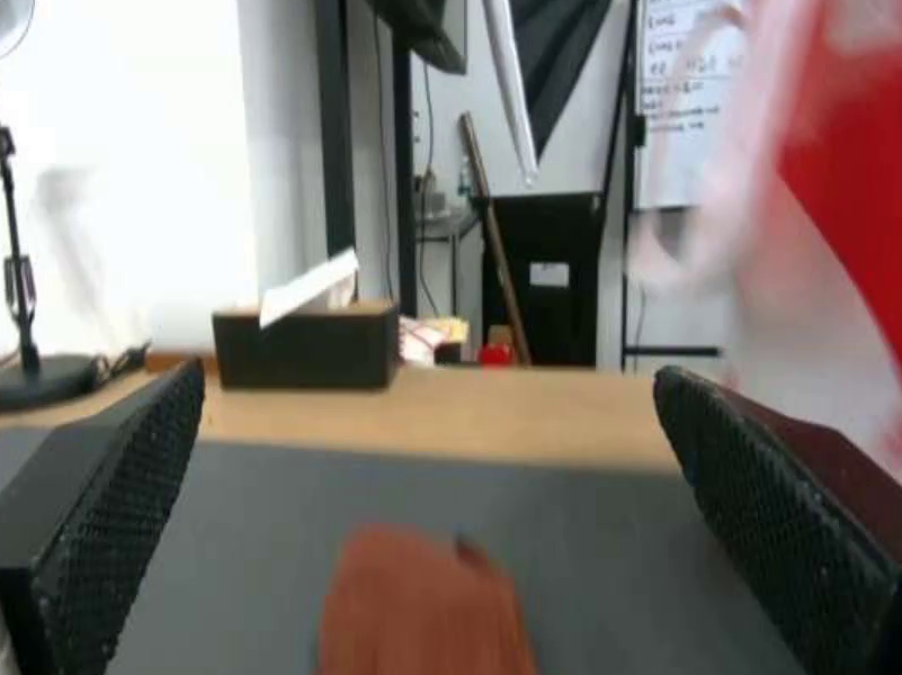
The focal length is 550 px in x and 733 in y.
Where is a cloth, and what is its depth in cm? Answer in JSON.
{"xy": [422, 635], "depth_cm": 27.4}
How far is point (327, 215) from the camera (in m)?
0.90
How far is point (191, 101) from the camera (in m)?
0.81
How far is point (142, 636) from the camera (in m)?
0.34
